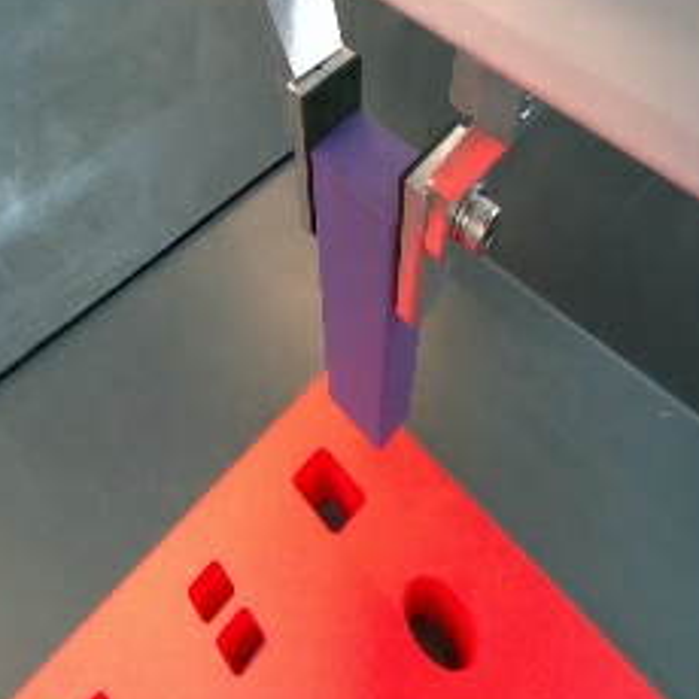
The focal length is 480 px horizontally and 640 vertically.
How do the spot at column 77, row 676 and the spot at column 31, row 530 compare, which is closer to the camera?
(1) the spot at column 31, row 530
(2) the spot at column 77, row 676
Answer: (2)
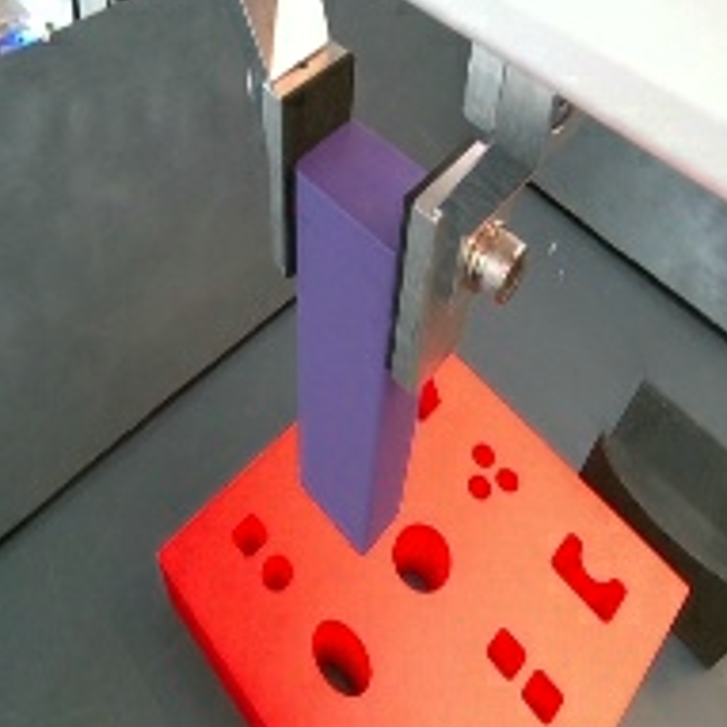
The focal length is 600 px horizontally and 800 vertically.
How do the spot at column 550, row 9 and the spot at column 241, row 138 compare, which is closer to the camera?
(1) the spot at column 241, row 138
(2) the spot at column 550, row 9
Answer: (2)
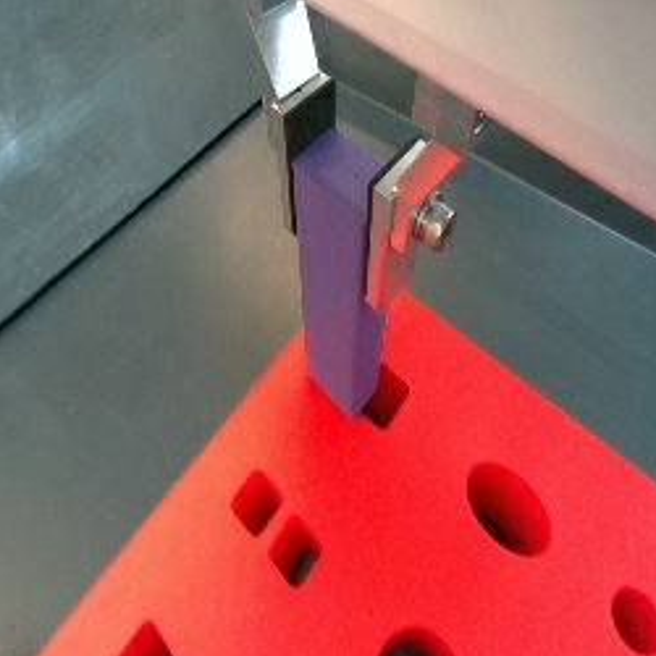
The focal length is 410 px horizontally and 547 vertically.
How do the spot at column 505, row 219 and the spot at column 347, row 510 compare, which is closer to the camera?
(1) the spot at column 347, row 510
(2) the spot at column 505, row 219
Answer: (1)
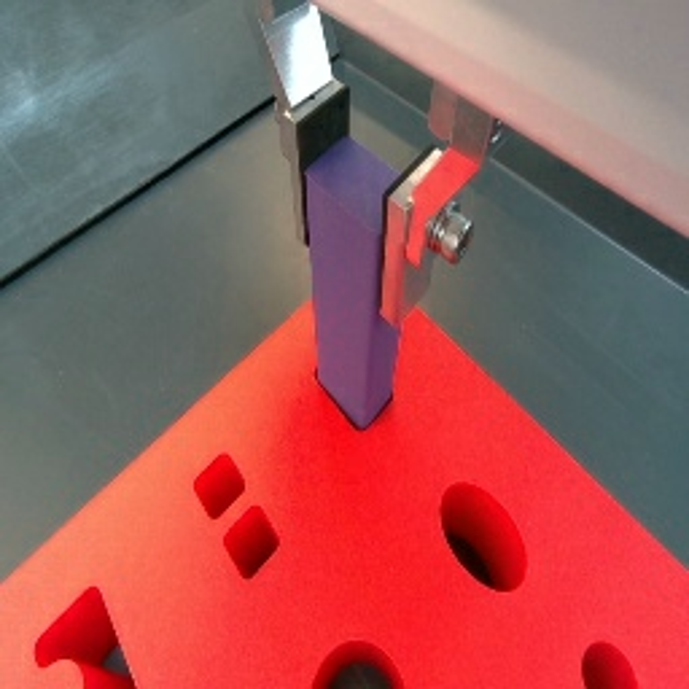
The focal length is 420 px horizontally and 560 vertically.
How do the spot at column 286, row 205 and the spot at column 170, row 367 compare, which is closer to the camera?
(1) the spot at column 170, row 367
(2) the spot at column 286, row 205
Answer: (1)
